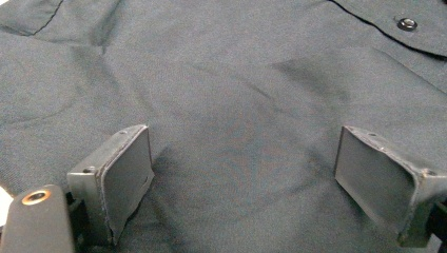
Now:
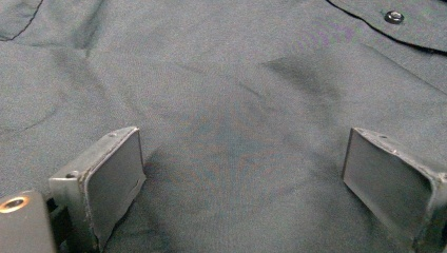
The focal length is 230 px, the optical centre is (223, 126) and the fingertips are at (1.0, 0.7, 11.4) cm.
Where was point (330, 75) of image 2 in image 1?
[340, 78]
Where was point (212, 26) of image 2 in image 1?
[225, 28]
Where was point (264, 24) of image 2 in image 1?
[275, 27]
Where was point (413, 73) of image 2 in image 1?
[425, 79]
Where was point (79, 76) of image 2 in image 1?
[95, 72]
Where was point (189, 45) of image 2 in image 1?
[201, 46]
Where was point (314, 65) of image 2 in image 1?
[325, 68]
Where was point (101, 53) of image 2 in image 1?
[117, 50]
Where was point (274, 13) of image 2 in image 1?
[286, 17]
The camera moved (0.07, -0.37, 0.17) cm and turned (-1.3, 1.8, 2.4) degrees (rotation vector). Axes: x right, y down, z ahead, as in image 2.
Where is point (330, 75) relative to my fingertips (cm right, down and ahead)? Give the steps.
Match in image 1: (340, 78)
Lens distortion: small
Corrected for the turn = (340, 78) rotated by (1.3, -1.8, -2.4) degrees = (329, 69)
Disparity in y = 69 − 75 = -6 px, too small to triangulate
Depth ≈ 12.1 cm
Right of the camera = (x − centre x) × depth / focal length = (330 − 223) × 12.1 / 230 = 5.6 cm
Down from the camera = (y − centre y) × depth / focal length = (75 − 126) × 12.1 / 230 = -2.7 cm
From the fingertips = (right, down, depth) − fingertips = (5.6, -2.7, 12.1) − (1.0, 0.7, 11.4) = (4.6, -3.4, 0.7) cm
If I closed now, would that point be between the fingertips? no
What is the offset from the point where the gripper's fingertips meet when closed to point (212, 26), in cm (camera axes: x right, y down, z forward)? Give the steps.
Match in image 1: (225, 28)
Lens distortion: small
Corrected for the turn = (225, 28) rotated by (1.3, -1.8, -2.4) degrees = (213, 22)
Disparity in y = 22 − 26 = -4 px, too small to triangulate
Depth ≈ 14.1 cm
Right of the camera = (x − centre x) × depth / focal length = (212 − 223) × 14.1 / 230 = -0.7 cm
Down from the camera = (y − centre y) × depth / focal length = (26 − 126) × 14.1 / 230 = -6.1 cm
From the fingertips = (right, down, depth) − fingertips = (-0.7, -6.1, 14.1) − (1.0, 0.7, 11.4) = (-1.7, -6.8, 2.7) cm
If I closed now, would that point be between the fingertips? no
